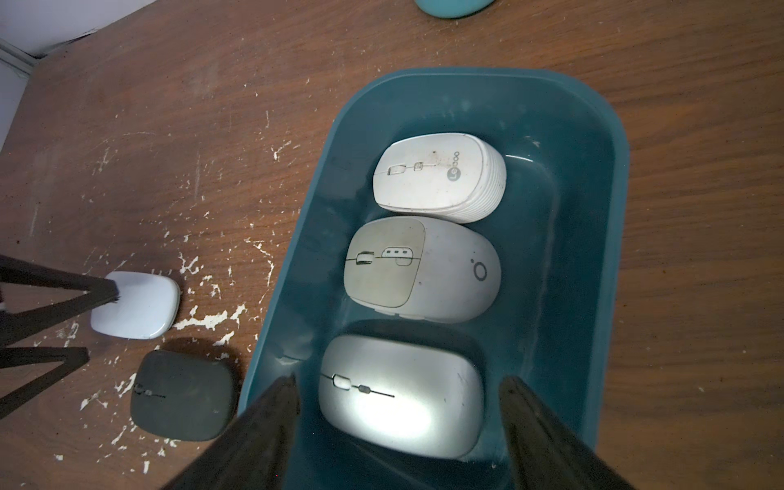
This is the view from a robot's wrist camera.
Q1. Going from the bottom of the image toward the top, which do you get to later: the smooth white mouse at column 423, row 268 or the grey mouse at column 401, row 395?
1) the grey mouse 2) the smooth white mouse
A1. 2)

Q2. After rotating the image 180 degrees, would the smooth white mouse at column 423, row 268 be shown higher than the grey mouse at column 401, row 395?
1) yes 2) no
A2. 2)

